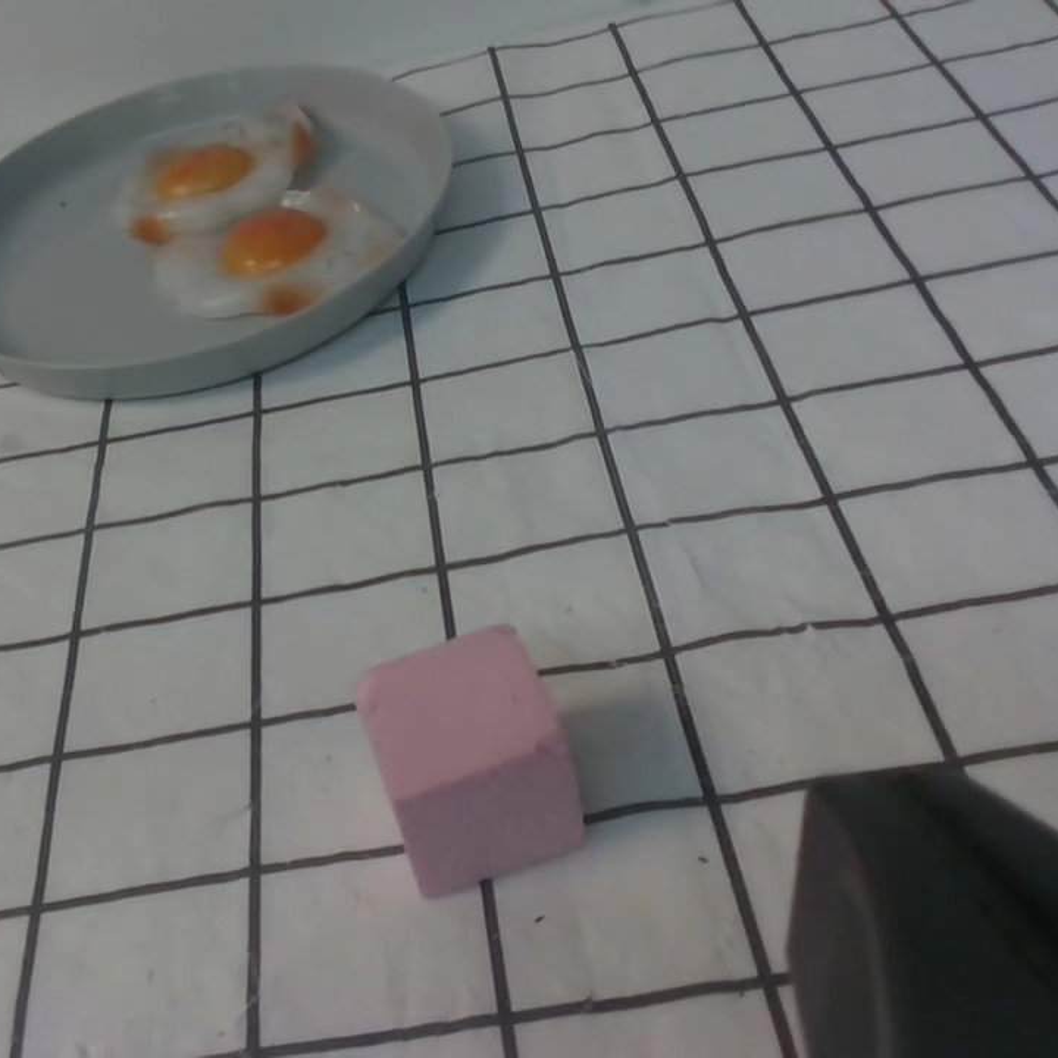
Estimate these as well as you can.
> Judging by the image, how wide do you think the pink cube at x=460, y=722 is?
Around 0.034 meters, I'd say.
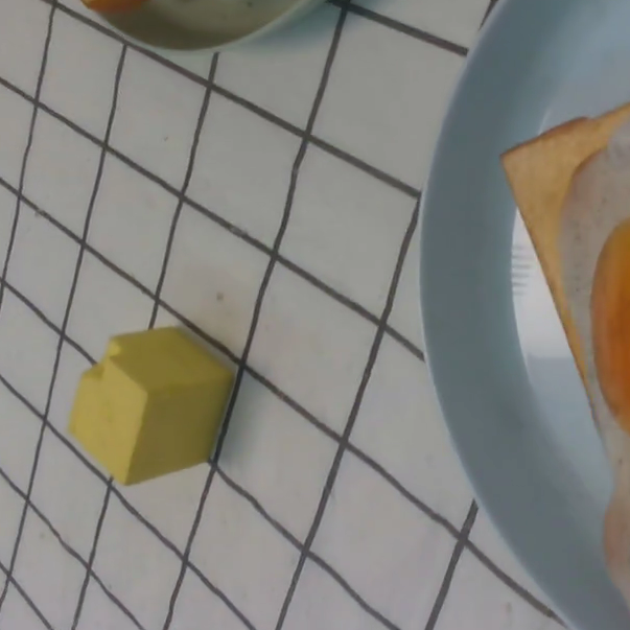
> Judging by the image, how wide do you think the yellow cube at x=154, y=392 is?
Around 0.050 meters, I'd say.
